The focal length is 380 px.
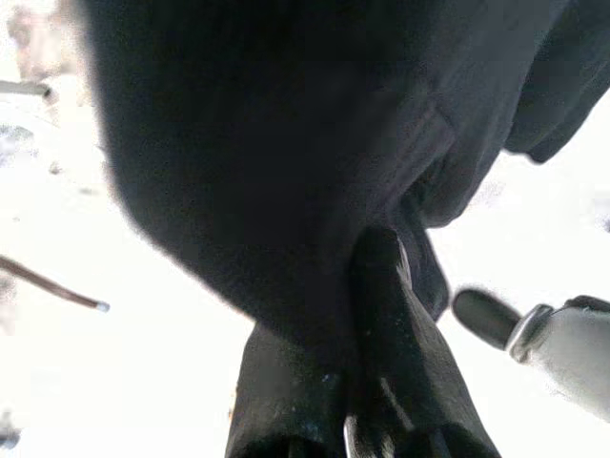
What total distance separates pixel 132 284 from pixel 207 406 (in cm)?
31.1

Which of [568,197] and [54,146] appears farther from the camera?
[54,146]

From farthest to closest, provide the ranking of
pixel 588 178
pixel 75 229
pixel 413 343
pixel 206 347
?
pixel 75 229 > pixel 206 347 > pixel 588 178 > pixel 413 343

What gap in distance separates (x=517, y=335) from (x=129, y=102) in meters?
0.40

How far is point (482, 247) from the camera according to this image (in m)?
0.65

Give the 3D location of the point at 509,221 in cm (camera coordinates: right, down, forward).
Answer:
(33.8, -0.7, 64.4)

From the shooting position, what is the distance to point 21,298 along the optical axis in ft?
3.14

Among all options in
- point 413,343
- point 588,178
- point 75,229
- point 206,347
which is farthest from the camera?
point 75,229

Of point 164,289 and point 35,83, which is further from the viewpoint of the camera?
point 35,83

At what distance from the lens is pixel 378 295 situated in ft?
0.22

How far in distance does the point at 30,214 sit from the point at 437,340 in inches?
46.07

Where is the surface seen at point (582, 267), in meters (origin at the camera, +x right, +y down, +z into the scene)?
(0.439, 0.068, 0.611)

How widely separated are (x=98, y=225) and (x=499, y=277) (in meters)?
0.86

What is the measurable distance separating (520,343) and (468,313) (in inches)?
11.31

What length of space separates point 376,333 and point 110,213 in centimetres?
94.9

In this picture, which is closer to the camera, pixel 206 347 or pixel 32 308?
pixel 206 347

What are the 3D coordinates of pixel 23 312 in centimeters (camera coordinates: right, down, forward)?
(-72.5, 22.0, 95.2)

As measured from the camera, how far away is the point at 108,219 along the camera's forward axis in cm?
88.1

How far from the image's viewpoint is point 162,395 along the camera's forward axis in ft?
2.65

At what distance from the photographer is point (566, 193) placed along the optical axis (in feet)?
2.05

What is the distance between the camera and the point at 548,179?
2.074 feet

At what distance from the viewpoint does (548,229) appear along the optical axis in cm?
62.8

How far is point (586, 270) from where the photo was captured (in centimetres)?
60.9
